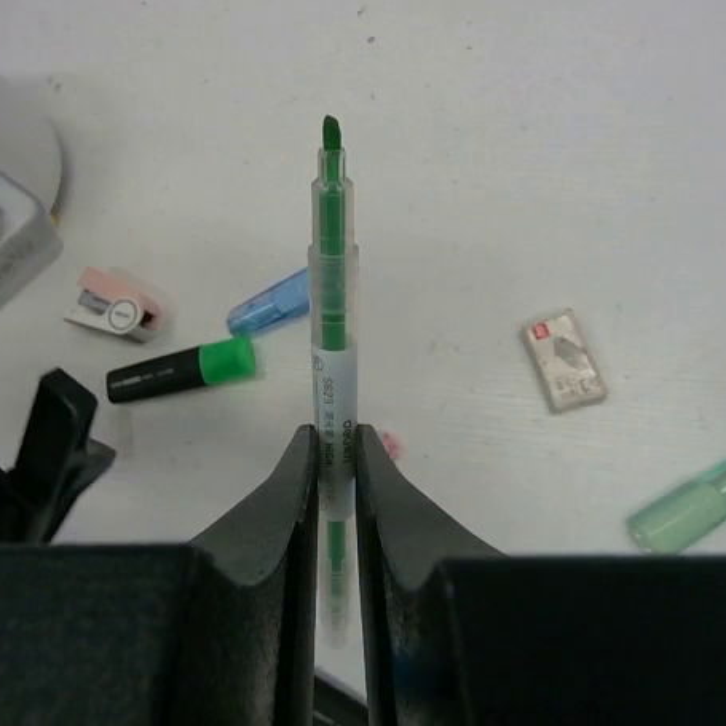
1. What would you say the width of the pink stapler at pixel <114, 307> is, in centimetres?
Around 3.9 centimetres
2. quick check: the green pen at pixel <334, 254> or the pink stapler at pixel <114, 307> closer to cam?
The green pen
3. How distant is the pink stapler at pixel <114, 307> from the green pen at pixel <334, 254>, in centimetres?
Around 33.9 centimetres
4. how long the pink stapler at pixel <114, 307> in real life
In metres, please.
Around 0.057 metres
